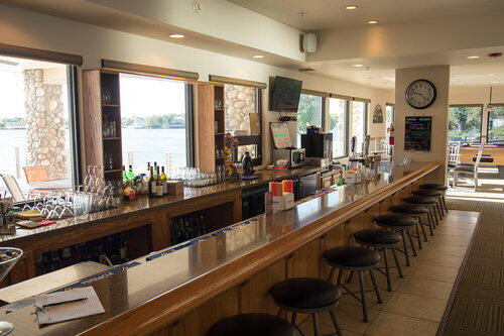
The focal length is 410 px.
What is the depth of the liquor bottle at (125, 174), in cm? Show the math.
Edge pixels: (124, 165), (125, 184)
Real span ≈ 19.6 cm
Apparent span = √((125 − 124)² + (184 − 165)²) = 19 px
Distance = focal length × real span / apparent span = 410 × 19.6 / 19 = 422.9 cm
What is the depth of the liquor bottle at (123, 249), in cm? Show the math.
Edge pixels: (124, 233), (122, 262)
Real span ≈ 27.3 cm
Apparent span = √((124 − 122)² + (262 − 233)²) = 29 px
Distance = focal length × real span / apparent span = 410 × 27.3 / 29 = 386.0 cm
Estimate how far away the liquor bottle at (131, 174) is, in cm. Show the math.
Edge pixels: (128, 164), (132, 181)
Real span ≈ 18.3 cm
Apparent span = √((132 − 128)² + (181 − 164)²) = 17 px
Distance = focal length × real span / apparent span = 410 × 18.3 / 17 = 441.4 cm
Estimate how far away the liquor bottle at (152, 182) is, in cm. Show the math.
Edge pixels: (152, 166), (152, 197)
Real span ≈ 31.4 cm
Apparent span = 197 − 166 = 31 px
Distance = focal length × real span / apparent span = 410 × 31.4 / 31 = 415.3 cm
